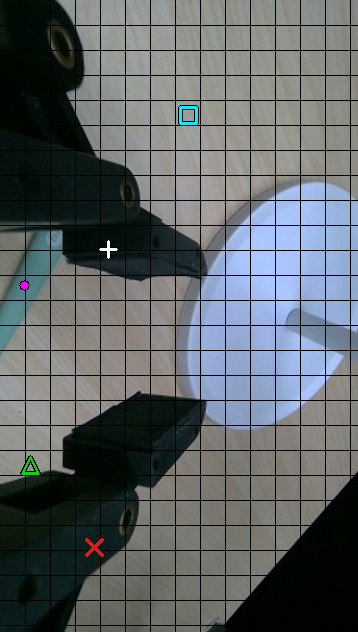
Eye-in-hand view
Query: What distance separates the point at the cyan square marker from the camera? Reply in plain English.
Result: The camera is separated from the point at the cyan square marker by 6.8 inches.
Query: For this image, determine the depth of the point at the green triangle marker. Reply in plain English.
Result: The camera is separated from the point at the green triangle marker by 7.7 inches.
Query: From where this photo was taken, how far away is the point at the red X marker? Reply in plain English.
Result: The camera is separated from the point at the red X marker by 2.5 inches.
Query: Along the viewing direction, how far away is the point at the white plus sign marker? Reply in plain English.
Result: The point at the white plus sign marker appears at a camera distance of 3.1 inches.
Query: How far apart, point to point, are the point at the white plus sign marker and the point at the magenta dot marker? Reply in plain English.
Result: The direct distance between the point at the white plus sign marker and the point at the magenta dot marker works out to 3.6 inches.
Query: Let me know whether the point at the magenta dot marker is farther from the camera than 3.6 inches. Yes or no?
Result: Yes.
